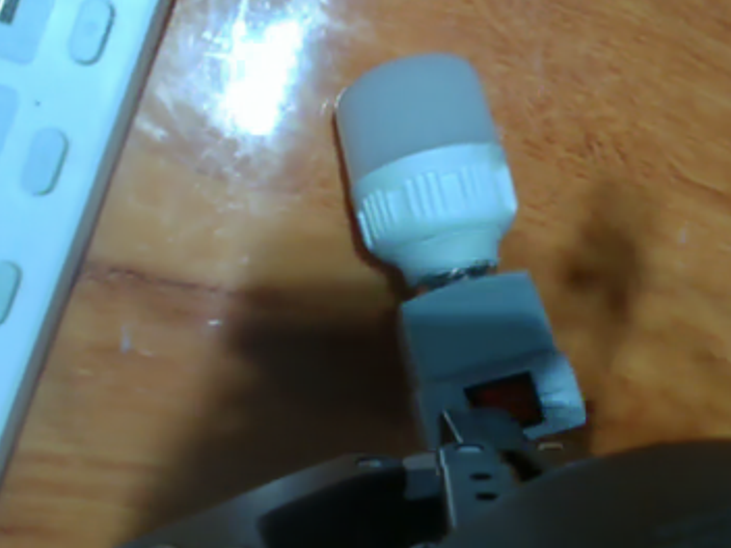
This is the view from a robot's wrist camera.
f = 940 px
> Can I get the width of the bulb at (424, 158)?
roughly 4.6 cm
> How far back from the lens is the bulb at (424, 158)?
roughly 27.0 cm
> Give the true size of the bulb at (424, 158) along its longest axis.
roughly 6.6 cm
